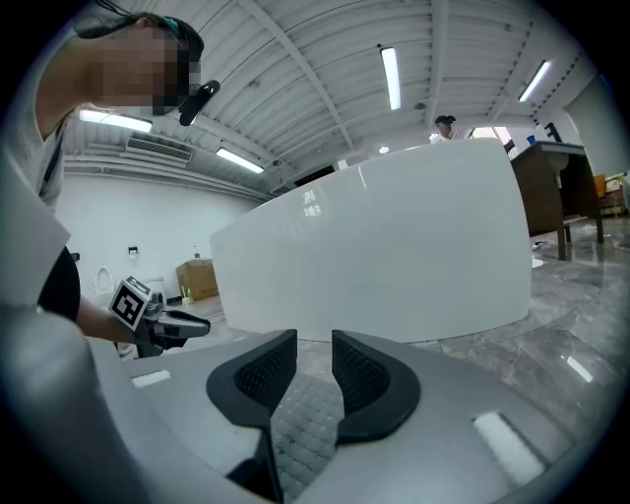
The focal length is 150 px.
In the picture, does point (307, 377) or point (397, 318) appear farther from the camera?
point (397, 318)

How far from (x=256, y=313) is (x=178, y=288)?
2.70 metres

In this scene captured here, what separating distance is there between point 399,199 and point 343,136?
135.38 inches

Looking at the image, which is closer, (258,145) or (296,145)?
(258,145)

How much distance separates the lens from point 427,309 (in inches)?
12.68

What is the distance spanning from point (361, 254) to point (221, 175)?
4088 millimetres

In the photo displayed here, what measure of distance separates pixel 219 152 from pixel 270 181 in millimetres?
1973

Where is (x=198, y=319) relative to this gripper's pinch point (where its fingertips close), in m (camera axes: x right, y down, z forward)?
(-0.243, 0.088, 0.150)

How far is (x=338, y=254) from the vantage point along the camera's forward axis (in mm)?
423

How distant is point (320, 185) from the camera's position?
1.426 feet

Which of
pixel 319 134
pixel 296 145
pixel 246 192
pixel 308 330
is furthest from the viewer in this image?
pixel 246 192

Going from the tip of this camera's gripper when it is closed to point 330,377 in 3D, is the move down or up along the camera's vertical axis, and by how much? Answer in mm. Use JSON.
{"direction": "down", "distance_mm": 242}

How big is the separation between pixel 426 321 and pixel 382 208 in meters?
0.33

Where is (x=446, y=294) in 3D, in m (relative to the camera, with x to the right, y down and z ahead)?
(0.333, 0.105, 0.301)

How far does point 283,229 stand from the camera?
1.650 ft

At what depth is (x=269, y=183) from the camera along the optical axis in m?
3.95

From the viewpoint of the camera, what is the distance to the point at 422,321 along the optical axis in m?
0.33

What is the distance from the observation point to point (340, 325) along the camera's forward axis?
1.409 feet

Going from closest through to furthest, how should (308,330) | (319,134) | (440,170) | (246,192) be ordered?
(440,170)
(308,330)
(319,134)
(246,192)

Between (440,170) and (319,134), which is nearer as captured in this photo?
(440,170)

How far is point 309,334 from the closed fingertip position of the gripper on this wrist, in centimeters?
43.6

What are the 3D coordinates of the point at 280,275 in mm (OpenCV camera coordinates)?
(-125, 77, 520)

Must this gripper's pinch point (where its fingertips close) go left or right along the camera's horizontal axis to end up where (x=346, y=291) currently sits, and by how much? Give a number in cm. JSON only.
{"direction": "right", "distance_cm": 9.8}

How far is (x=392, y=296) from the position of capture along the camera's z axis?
1.189ft

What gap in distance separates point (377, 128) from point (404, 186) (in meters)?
3.56

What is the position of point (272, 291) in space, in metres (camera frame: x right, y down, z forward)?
(-0.163, 0.145, 0.542)

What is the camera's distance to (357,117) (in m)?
2.05
